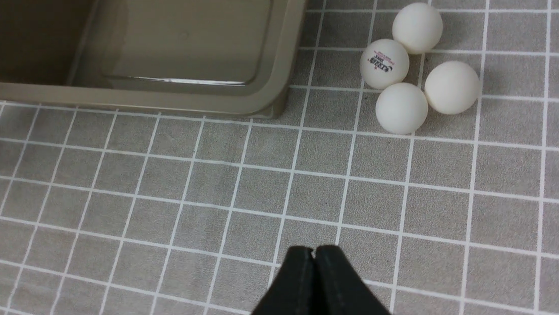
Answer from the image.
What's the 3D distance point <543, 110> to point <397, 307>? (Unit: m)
0.190 metres.
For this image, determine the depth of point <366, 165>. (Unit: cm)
38.0 centimetres.
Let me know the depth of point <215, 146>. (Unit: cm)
42.9 centimetres.
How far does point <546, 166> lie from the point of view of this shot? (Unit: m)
0.339 metres.
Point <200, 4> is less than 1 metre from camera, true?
Yes.
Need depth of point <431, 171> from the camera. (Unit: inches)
14.3 inches.
